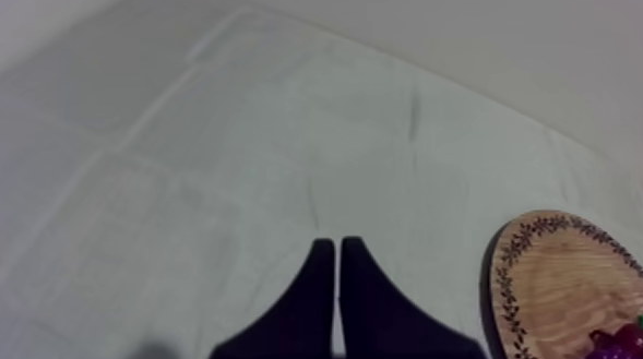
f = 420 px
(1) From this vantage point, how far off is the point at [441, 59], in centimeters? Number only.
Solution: 63.5
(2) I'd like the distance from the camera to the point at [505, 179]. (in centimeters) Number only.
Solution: 49.7
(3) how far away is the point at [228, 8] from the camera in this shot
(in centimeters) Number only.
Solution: 63.3
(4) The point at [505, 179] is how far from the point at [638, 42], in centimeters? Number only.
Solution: 35.0
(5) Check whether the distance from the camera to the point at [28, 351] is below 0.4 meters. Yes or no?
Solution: yes
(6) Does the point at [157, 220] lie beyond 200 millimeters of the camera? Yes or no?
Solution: yes
